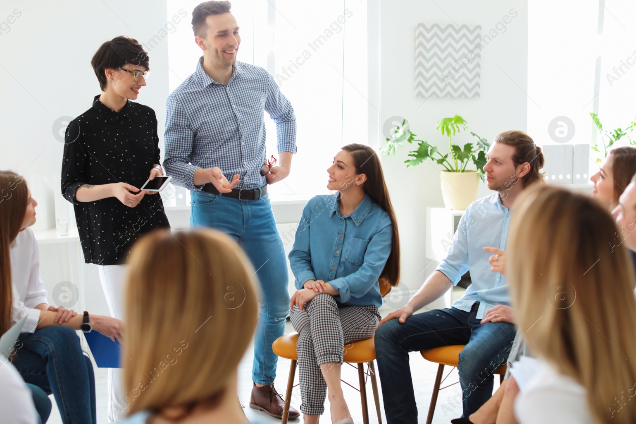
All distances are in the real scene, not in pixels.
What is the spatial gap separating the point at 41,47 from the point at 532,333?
3478 millimetres

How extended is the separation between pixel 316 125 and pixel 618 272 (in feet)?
11.7

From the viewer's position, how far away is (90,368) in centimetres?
195

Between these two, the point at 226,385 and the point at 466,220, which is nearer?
the point at 226,385

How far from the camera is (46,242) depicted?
3045mm

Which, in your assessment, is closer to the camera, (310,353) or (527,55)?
(310,353)

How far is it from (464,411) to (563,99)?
396 cm

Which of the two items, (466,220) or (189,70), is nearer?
(466,220)

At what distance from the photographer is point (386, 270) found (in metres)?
2.53

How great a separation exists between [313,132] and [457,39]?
1.41 m

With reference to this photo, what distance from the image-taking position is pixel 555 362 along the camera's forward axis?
3.16ft

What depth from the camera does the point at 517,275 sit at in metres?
1.02

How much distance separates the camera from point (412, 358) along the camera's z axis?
11.4ft

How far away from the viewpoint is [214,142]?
2548 millimetres

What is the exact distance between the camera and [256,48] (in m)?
4.09

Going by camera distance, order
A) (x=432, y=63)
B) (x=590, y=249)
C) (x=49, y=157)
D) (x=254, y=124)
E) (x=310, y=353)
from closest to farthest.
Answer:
1. (x=590, y=249)
2. (x=310, y=353)
3. (x=254, y=124)
4. (x=49, y=157)
5. (x=432, y=63)

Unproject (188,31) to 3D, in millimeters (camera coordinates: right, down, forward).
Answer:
(-936, -1300, 3860)

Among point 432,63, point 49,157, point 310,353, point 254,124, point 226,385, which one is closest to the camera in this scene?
point 226,385

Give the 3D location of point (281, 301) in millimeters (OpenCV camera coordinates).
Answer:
(-182, 442, 2649)

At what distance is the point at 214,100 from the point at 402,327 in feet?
4.42

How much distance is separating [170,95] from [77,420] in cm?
146

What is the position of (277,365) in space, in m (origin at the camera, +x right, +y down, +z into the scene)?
(-0.25, 0.96, 3.33)

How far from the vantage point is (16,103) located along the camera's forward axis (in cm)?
339
